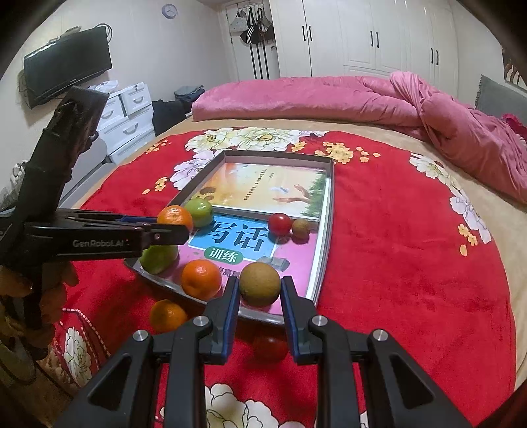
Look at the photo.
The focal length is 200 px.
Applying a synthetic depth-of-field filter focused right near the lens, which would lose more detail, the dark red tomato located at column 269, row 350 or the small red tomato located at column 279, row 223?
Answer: the small red tomato
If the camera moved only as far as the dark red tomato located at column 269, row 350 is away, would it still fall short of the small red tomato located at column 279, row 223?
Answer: yes
